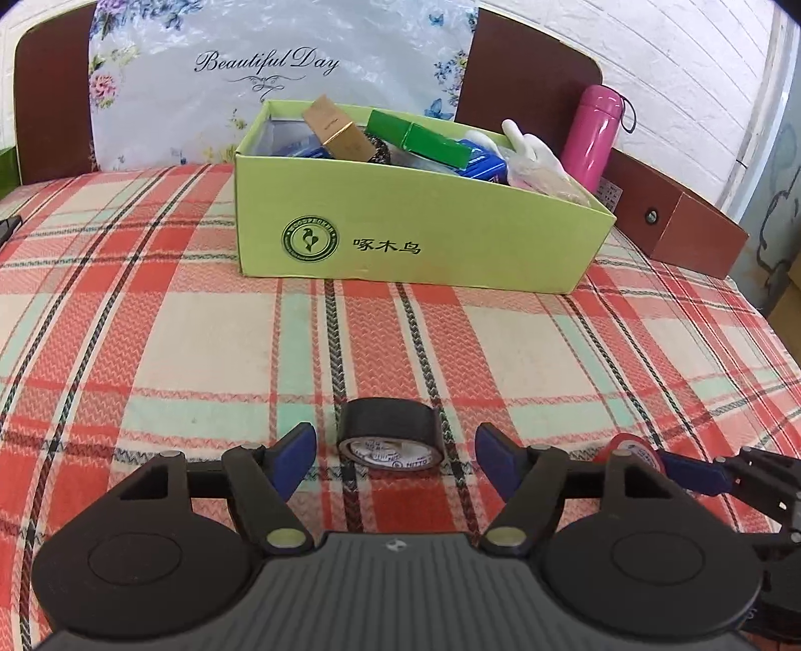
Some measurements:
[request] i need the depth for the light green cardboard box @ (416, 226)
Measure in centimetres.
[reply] 23.1 cm.
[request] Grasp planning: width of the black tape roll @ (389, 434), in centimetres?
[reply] 4.3 cm.
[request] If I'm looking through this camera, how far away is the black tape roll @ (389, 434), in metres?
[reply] 0.137 m.
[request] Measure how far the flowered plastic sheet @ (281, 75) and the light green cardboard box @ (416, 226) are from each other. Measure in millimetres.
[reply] 297 mm.
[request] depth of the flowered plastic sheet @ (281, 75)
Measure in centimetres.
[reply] 34.0 cm.
